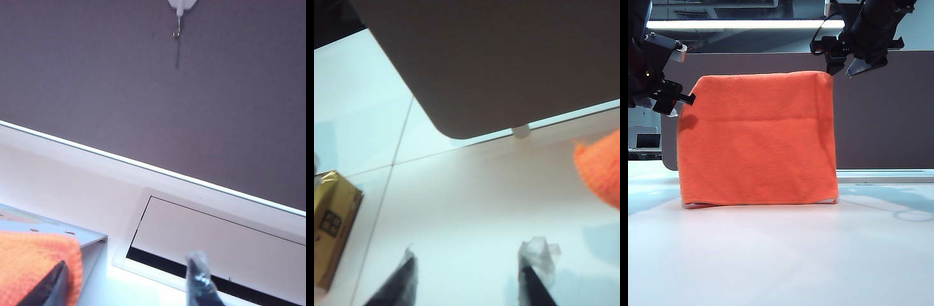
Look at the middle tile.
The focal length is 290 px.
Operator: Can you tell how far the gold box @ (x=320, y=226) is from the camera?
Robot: 329 millimeters.
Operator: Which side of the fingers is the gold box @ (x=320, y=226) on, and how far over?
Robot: 190 millimeters left.
